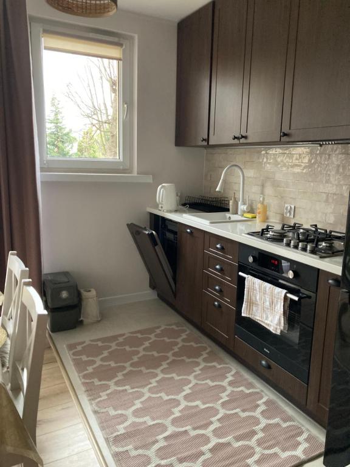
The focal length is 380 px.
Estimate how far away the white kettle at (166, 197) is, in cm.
312.5
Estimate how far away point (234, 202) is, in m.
3.057
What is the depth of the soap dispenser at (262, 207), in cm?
271.1
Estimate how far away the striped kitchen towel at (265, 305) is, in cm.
203.9
